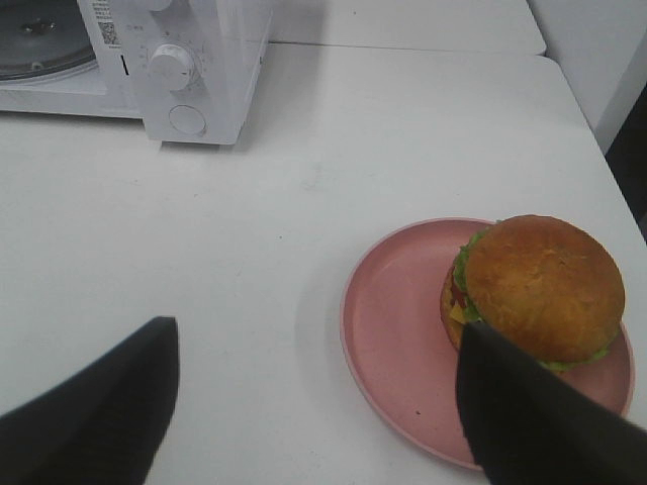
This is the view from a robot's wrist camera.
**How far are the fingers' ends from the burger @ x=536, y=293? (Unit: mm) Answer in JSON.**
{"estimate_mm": 238}

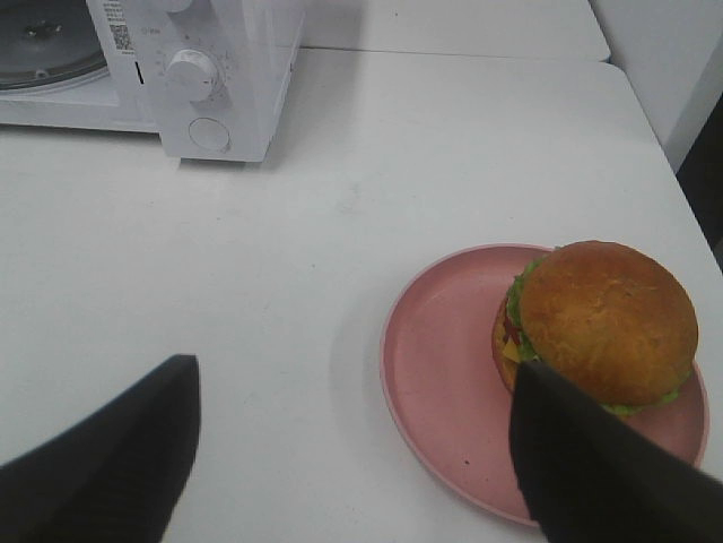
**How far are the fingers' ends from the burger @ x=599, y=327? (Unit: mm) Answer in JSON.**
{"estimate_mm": 238}

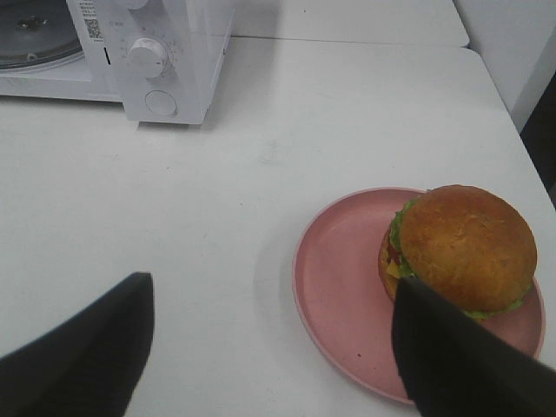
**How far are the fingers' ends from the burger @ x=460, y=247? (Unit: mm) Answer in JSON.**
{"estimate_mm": 239}

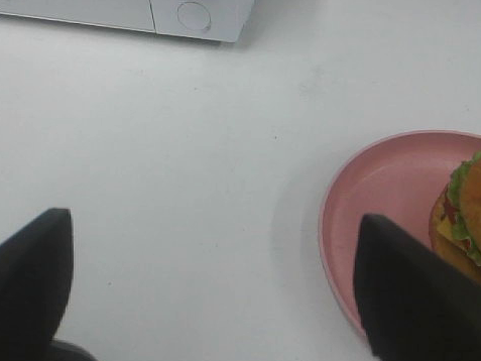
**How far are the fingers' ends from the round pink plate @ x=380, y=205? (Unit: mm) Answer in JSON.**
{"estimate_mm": 302}

